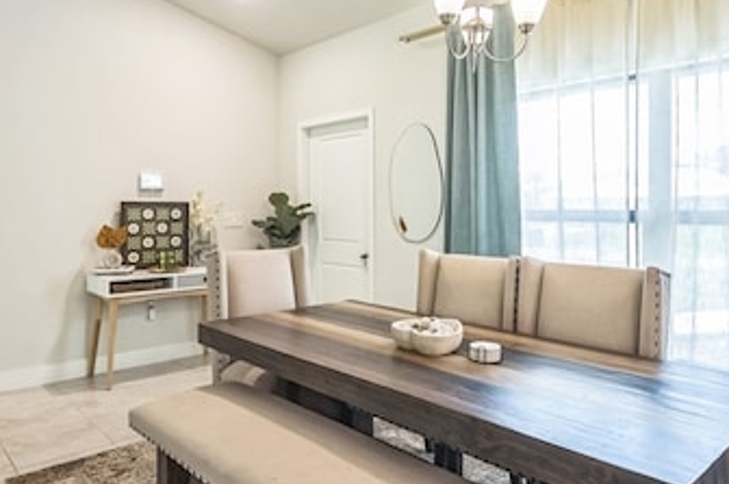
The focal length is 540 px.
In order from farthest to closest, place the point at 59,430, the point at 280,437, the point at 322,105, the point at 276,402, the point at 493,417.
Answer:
the point at 322,105 > the point at 59,430 > the point at 276,402 > the point at 280,437 > the point at 493,417

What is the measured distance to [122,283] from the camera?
390cm

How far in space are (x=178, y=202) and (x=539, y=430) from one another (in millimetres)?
3820

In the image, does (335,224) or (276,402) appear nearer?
(276,402)

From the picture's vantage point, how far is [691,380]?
1.62 metres

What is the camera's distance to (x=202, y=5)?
14.1ft

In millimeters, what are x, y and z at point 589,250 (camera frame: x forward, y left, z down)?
(2947, -1208, 34)

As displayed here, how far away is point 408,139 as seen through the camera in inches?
154

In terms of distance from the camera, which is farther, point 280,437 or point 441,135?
point 441,135

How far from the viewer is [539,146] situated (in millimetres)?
3114

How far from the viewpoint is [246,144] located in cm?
491

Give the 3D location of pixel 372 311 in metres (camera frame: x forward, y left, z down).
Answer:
(2.60, -0.03, 0.32)

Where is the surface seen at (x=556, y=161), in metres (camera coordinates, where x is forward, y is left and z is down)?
(3.04, -1.08, -0.46)

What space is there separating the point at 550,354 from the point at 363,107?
9.30 ft

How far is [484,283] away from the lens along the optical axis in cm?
248

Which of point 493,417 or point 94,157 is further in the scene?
point 94,157

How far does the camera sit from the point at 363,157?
14.2 ft

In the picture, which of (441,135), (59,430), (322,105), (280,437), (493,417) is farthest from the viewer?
(322,105)

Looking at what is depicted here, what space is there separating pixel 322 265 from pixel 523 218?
213cm

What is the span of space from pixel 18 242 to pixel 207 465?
2898 mm

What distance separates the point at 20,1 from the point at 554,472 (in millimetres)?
4300

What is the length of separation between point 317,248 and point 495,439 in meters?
3.68

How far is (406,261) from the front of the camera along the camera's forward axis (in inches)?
157
